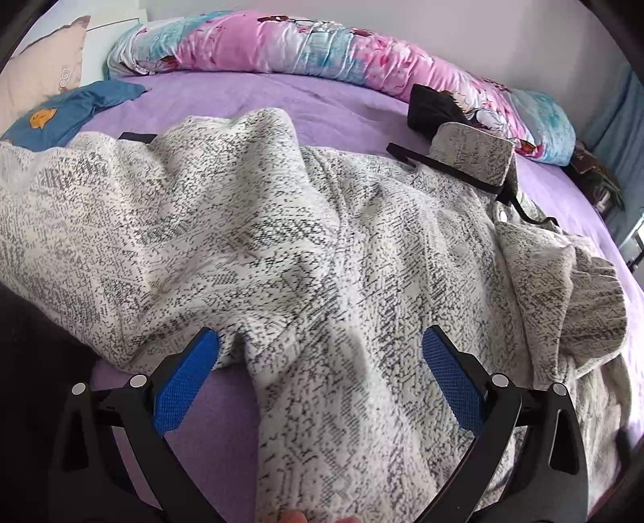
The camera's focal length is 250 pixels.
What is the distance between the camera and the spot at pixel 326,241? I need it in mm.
Around 154 mm.
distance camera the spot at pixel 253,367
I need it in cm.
It's 10.6 cm away.
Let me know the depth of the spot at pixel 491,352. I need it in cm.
About 14.3 cm from the camera.
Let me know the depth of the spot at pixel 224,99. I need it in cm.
Looks like 39.4 cm.
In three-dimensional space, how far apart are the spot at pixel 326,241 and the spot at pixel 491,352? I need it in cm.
Looks like 14.8 cm.
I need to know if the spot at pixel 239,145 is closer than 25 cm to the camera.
Yes.
